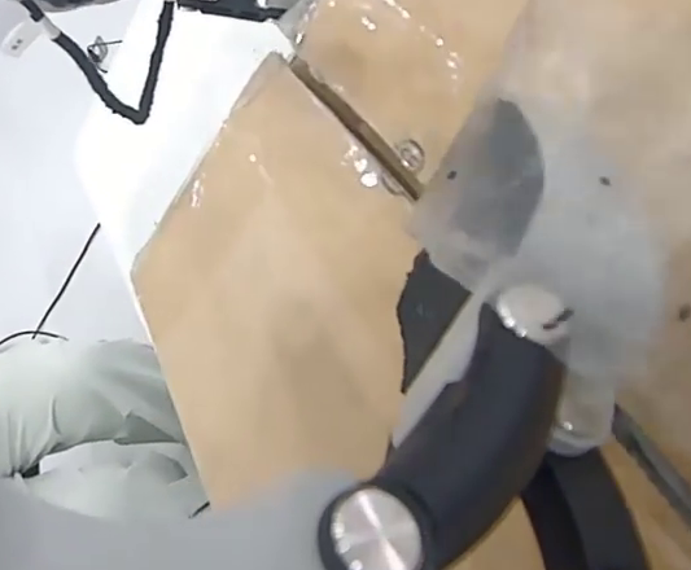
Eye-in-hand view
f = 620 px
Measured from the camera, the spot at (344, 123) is 173 millimeters away.
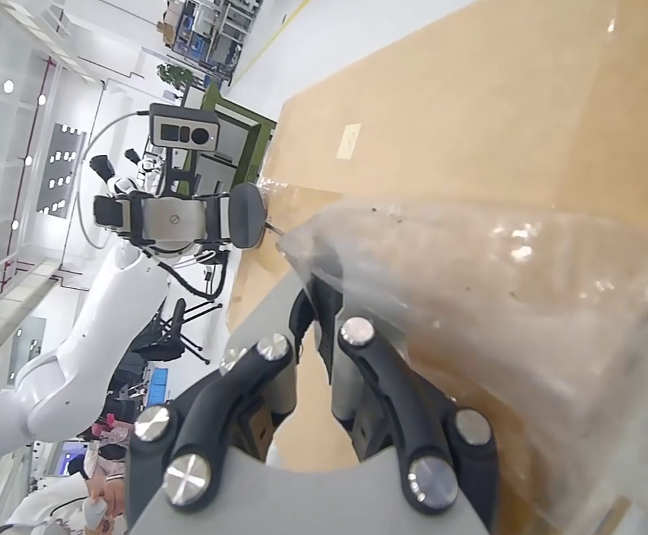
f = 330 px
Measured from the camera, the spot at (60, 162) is 5818 millimeters away.
